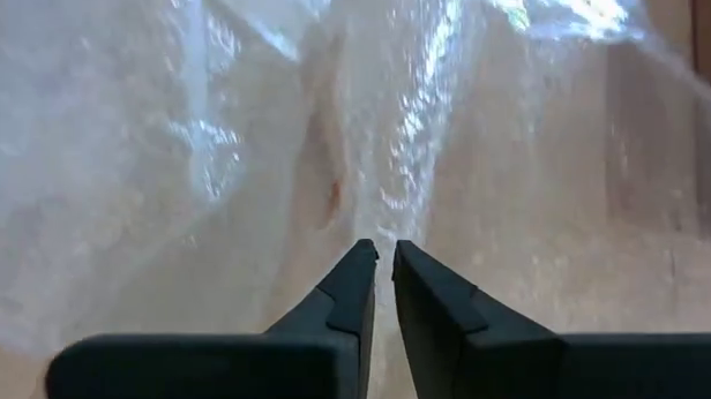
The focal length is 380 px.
What's the z-distance of point <73, 151> from the camera? A rough figure will do.
189 mm
What's the distance from my viewpoint to point <549, 386>? A rough figure will do.
36 mm
Is it the case that point <30, 127> lies farther from the camera than point <292, 324>? Answer yes or no.
yes
What's the range from the camera to point <372, 151>? A rough figure will do.
200 mm
distance camera point <126, 49>
A rough figure will do.
205 mm
Can you measure point <371, 232> to point <73, 151>? A rough figure will do.
157 mm
